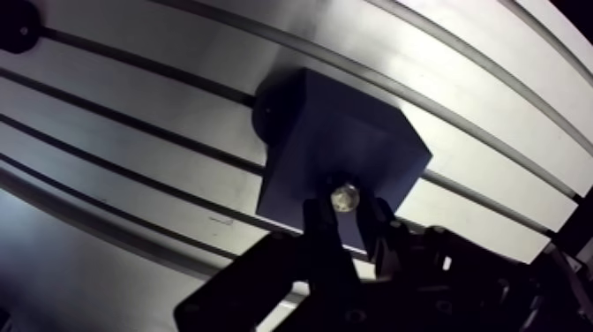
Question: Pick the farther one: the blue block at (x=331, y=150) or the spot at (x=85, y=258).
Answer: The more distant is the spot at (x=85, y=258).

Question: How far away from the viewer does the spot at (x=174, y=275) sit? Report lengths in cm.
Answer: 31.3 cm or so.

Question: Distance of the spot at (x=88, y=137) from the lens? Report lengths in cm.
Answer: It's roughly 25.4 cm from the lens.

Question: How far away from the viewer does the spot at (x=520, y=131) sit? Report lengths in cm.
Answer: I'd say 22.6 cm.

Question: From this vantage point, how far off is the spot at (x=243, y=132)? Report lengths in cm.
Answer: Looks like 24.5 cm.

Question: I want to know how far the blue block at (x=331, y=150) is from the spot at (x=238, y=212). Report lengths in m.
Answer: They're about 0.144 m apart.

